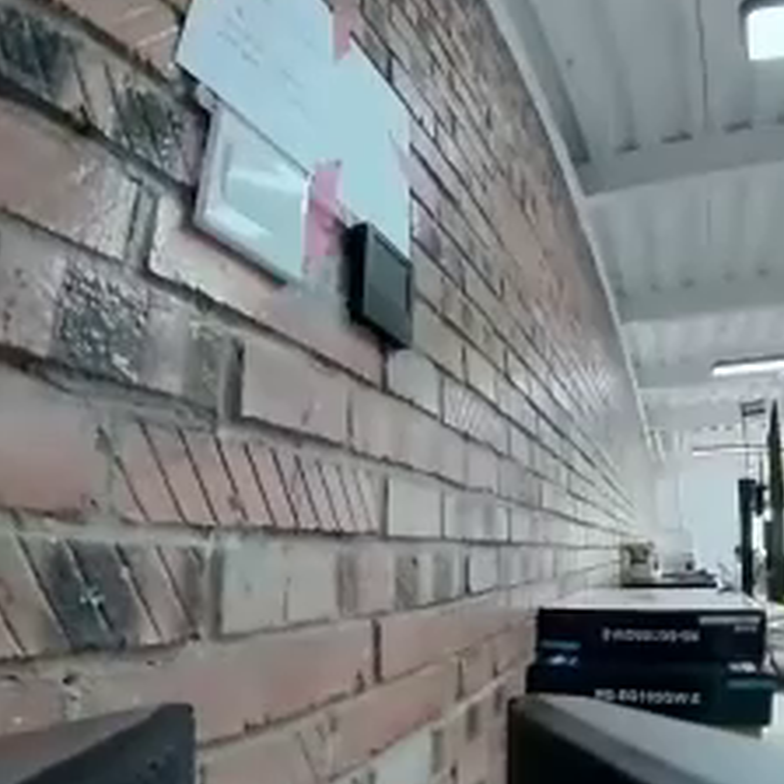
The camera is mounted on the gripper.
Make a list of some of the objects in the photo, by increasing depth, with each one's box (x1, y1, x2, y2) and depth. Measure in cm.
1. black box: [525, 654, 774, 732], 60.2 cm
2. black box: [536, 606, 766, 668], 76.4 cm

